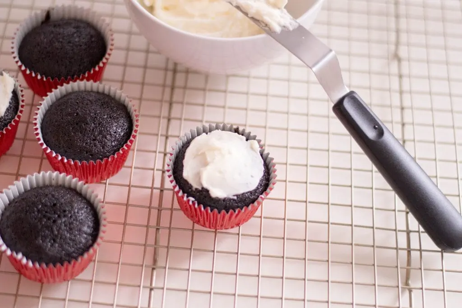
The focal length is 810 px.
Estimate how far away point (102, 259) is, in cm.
51.3
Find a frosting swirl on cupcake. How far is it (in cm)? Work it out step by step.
Position in the image: (224, 163)
Opposite edges: (183, 160), (263, 168)
Apparent span = √((263 − 183)² + (168 − 160)²) = 80 px
Actual span ≈ 5.0 cm
Depth = focal length × actual span ÷ apparent span = 810 × 5.0 ÷ 80 = 50.6 cm
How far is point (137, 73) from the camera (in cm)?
59.3
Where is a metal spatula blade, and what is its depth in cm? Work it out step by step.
Position in the image: (311, 57)
Opposite edges: (234, 6), (348, 90)
Apparent span = √((348 − 234)² + (90 − 6)²) = 142 px
Actual span ≈ 8.9 cm
Depth = focal length × actual span ÷ apparent span = 810 × 8.9 ÷ 142 = 50.8 cm
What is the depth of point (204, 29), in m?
0.540
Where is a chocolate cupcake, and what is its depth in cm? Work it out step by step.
Position in the image: (220, 176)
Opposite edges: (178, 140), (258, 206)
Apparent span = √((258 − 178)² + (206 − 140)²) = 104 px
Actual span ≈ 6.5 cm
Depth = focal length × actual span ÷ apparent span = 810 × 6.5 ÷ 104 = 50.6 cm
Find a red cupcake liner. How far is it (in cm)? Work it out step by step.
Position in the image: (204, 210)
Opposite edges: (198, 127), (229, 227)
Apparent span = √((229 − 198)² + (227 − 127)²) = 105 px
Actual span ≈ 6.7 cm
Depth = focal length × actual span ÷ apparent span = 810 × 6.7 ÷ 105 = 51.7 cm
